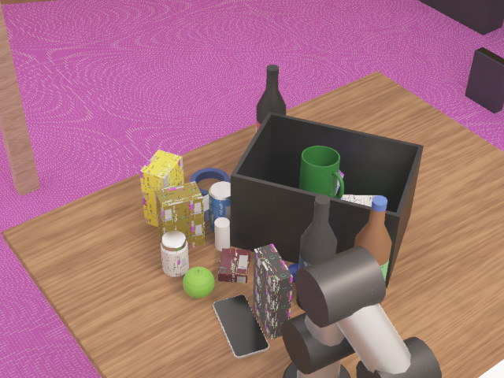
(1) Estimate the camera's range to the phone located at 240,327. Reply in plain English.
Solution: It's 1.70 m away.
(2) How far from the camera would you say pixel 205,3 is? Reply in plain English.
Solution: Around 4.31 m.
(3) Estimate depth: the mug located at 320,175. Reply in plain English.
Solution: 1.75 m, roughly.
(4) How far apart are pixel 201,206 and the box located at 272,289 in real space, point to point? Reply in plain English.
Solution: 0.32 m
